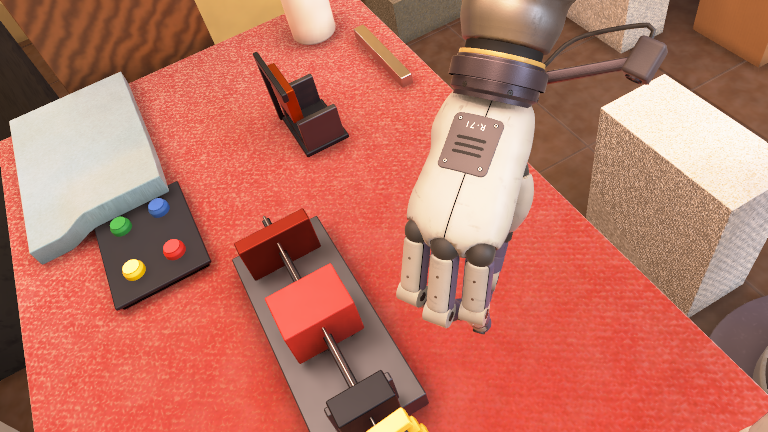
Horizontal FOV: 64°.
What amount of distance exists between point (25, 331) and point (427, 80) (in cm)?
66.1

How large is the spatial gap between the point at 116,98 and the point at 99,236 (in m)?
0.287

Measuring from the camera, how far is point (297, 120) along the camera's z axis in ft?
2.789

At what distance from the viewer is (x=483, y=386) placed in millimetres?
633

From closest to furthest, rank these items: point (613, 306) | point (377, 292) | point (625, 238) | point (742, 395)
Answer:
point (742, 395) → point (613, 306) → point (377, 292) → point (625, 238)

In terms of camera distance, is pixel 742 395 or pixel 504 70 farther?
pixel 742 395

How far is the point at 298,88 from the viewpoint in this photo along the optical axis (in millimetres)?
909

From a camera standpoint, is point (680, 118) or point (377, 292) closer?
point (377, 292)

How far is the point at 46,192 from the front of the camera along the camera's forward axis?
0.897 meters

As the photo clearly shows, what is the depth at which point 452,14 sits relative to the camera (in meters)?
2.328

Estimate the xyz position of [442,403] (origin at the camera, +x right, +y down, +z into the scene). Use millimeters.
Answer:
(60, 194, 630)

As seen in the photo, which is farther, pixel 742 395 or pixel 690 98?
pixel 690 98

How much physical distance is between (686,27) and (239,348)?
6.572 feet

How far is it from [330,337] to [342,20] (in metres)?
0.661

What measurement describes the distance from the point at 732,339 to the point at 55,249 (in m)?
1.353

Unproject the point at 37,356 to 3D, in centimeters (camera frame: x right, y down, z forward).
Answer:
(-42.9, 17.4, 75.5)

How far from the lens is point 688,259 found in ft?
4.342

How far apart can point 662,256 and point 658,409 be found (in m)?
0.908

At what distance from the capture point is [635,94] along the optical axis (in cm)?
135.5

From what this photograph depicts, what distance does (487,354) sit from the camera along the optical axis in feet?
2.146

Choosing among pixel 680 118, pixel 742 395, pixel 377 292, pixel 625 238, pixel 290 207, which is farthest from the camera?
pixel 625 238

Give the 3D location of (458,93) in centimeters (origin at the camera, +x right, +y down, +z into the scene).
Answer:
(4.9, -8.1, 40.4)

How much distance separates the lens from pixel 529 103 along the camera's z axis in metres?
0.400
